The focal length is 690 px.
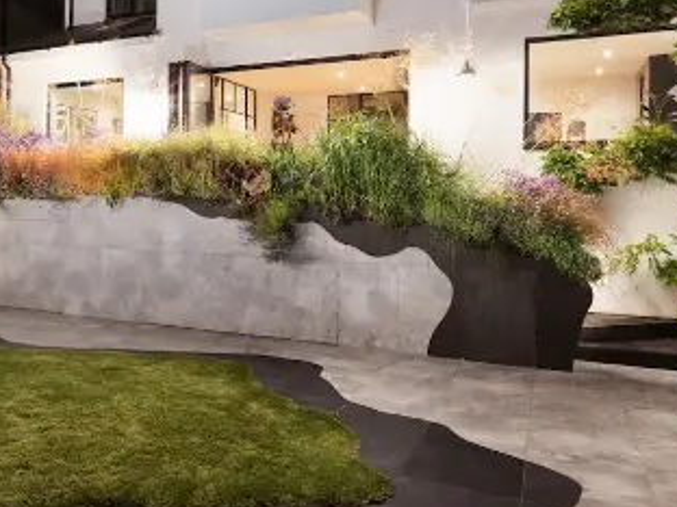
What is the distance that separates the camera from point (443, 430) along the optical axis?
5.14m

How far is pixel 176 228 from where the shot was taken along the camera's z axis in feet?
26.5

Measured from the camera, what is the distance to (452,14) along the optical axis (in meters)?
10.5

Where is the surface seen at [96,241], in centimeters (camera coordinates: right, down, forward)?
(-308, -15, 829)

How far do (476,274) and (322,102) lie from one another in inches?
373

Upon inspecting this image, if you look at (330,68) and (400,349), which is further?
(330,68)

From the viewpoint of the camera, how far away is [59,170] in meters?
8.36

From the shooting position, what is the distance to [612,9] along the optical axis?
9.76 metres

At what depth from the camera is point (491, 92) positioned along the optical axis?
10.3 m

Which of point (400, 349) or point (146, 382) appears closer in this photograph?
point (146, 382)

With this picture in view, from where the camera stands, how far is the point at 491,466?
4531mm

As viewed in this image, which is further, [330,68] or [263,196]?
[330,68]

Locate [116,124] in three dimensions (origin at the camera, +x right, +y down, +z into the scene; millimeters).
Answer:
(-4069, -2375, 11872)

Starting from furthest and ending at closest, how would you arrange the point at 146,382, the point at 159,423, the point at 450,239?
the point at 450,239 > the point at 146,382 > the point at 159,423

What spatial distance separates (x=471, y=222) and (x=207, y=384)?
316 cm

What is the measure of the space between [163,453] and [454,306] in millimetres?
3984

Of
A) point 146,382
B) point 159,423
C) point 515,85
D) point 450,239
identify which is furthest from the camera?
point 515,85

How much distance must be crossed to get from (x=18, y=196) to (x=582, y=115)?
36.4 feet

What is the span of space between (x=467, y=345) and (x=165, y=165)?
12.5ft

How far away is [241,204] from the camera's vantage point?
782 cm

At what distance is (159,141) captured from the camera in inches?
321

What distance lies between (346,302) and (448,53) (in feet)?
15.3

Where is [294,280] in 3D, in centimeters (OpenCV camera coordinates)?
(-57, 28, 779)
